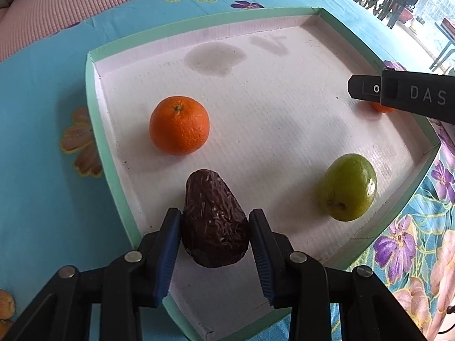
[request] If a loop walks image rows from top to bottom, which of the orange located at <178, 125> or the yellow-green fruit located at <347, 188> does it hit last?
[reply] the yellow-green fruit
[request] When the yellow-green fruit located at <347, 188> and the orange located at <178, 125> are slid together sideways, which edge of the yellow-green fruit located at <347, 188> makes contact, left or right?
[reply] left
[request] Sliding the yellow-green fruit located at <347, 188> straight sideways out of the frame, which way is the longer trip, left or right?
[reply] left
